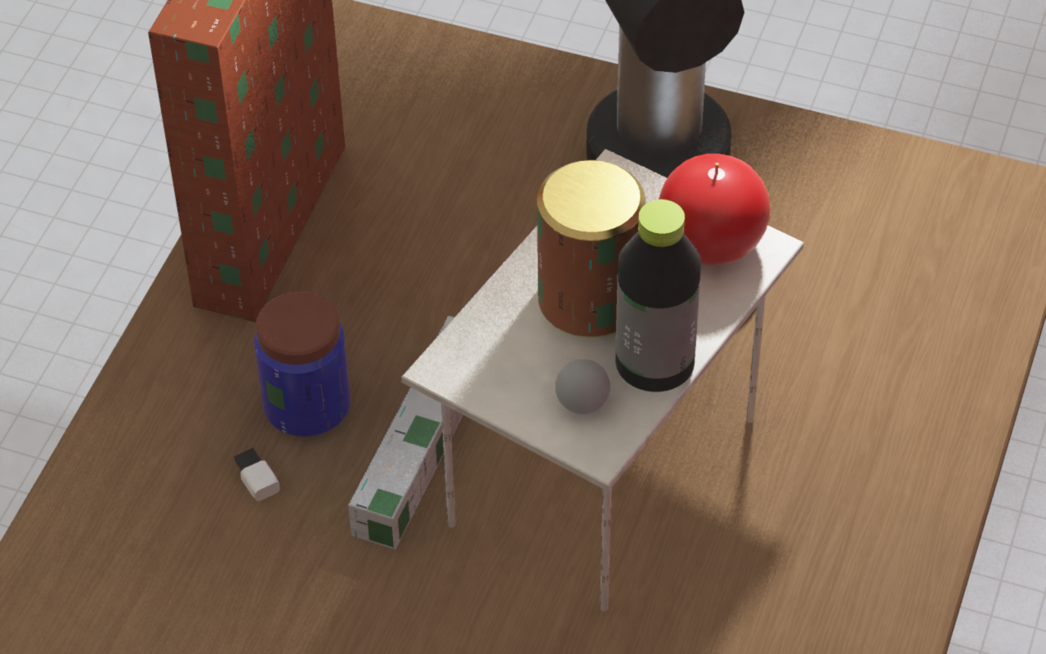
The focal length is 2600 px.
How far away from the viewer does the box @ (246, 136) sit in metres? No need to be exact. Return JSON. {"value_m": 2.0}
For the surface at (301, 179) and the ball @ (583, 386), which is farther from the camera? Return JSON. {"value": "surface at (301, 179)"}
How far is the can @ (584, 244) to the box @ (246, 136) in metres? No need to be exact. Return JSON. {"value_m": 0.3}
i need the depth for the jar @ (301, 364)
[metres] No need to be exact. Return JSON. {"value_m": 2.0}
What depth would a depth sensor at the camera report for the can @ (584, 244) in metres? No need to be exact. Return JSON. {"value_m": 1.8}
